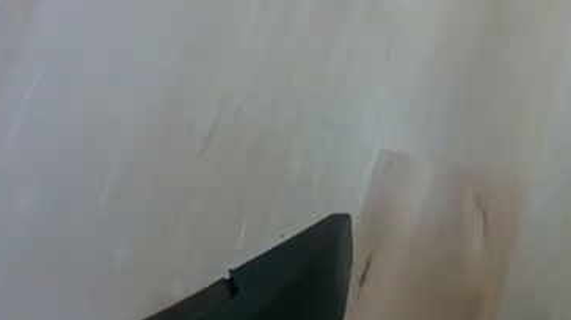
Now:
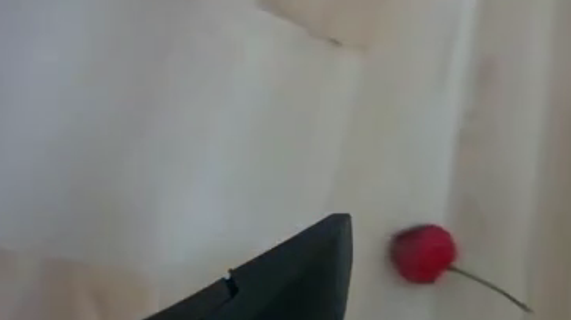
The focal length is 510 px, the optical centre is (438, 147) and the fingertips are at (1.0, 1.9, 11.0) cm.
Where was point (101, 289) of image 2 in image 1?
[482, 196]
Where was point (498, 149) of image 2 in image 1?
out of view
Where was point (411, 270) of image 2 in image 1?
out of view
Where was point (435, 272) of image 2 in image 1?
out of view
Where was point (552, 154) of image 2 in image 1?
out of view
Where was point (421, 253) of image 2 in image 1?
out of view
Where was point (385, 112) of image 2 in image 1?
out of view
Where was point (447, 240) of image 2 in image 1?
out of view
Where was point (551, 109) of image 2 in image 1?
out of view
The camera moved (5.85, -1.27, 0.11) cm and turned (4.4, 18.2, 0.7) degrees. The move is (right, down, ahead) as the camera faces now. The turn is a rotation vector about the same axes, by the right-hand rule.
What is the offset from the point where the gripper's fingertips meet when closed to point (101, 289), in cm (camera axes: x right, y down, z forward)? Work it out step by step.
In image 1: (482, 196)
Lens distortion: small
Without the rotation = (482, 196) rotated by (-4.4, -18.2, -0.7) degrees = (318, 238)
Parallax in x = 318 − 101 = 217 px
Pixels from centre = 318 − 438 = -120 px
Depth = (focal length × move right − pixels from centre × move ahead) ÷ parallax = (510 × 5.85 − (-120) × 0.11) ÷ 217 = (2983.5 − (-13.2)) ÷ 217 = 2996.7 ÷ 217 = 13.8 cm
Right of the camera ≈ -9.3 cm
Down from the camera ≈ 3.9 cm
From the fingertips = (right, down, depth) − fingertips = (-9.3, 3.9, 13.8) − (1.0, 1.9, 11.0) = (-10.3, 2.0, 2.8) cm
Between the fingers? no
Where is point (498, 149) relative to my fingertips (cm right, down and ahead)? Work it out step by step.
In image 1: out of view, so can't triangulate
Estimated depth ≈ 22.0 cm
Right of the camera = (x − centre x) × depth ÷ focal length = (498 − 438) × 22.0 ÷ 510 = 2.6 cm
Down from the camera = (y − centre y) × depth ÷ focal length = (149 − 147) × 22.0 ÷ 510 = 0.1 cm
From the fingertips = (right, down, depth) − fingertips = (2.6, 0.1, 22.0) − (1.0, 1.9, 11.0) = (1.6, -1.8, 11.0) cm
Between the fingers? no
